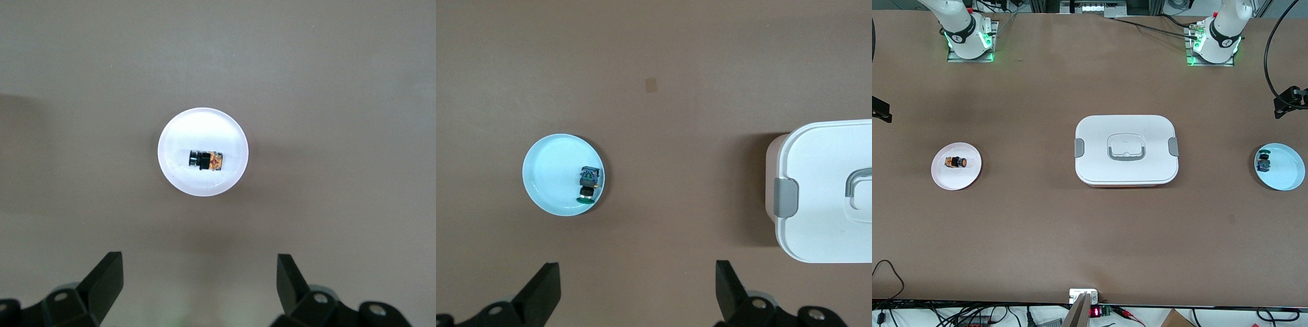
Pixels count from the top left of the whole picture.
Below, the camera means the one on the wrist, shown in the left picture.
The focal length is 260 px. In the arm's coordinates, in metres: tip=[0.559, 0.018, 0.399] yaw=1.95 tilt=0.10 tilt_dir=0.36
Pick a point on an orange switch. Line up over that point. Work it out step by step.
Orange switch: pixel (205, 160)
Spot straight below the gripper: (212, 153)
Gap right in the image ≈ -0.014 m
Gap up in the image ≈ -0.012 m
Image right, in the arm's axes = (cos(yaw), sin(yaw)) = (cos(1.95), sin(1.95)) = (-0.370, 0.929)
Image up, in the arm's axes = (-sin(yaw), cos(yaw)) = (-0.929, -0.370)
Move = gap right * image right + gap up * image up = -0.014 * (-0.370, 0.929) + (-0.012) * (-0.929, -0.370) = (0.016, -0.009) m
Target = tip + move = (0.559, 0.018) + (0.016, -0.009) = (0.575, 0.009) m
Length of the move = sqrt(0.016^2 + (-0.009)^2) = 0.018 m
Lined up to begin with (within 0.02 m)? 0.018 < 0.02, so yes
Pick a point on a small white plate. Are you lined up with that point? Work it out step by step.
Small white plate: pixel (178, 176)
Spot straight below the gripper: (212, 153)
Gap right in the image ≈ -0.074 m
Gap up in the image ≈ -0.051 m
Image right, in the arm's axes = (cos(yaw), sin(yaw)) = (cos(1.95), sin(1.95)) = (-0.370, 0.929)
Image up, in the arm's axes = (-sin(yaw), cos(yaw)) = (-0.929, -0.370)
Move = gap right * image right + gap up * image up = -0.074 * (-0.370, 0.929) + (-0.051) * (-0.929, -0.370) = (0.075, -0.050) m
Target = tip + move = (0.559, 0.018) + (0.075, -0.050) = (0.634, -0.032) m
Length of the move = sqrt(0.075^2 + (-0.050)^2) = 0.090 m
Lined up (within 0.02 m)? 0.090 >= 0.02, so no
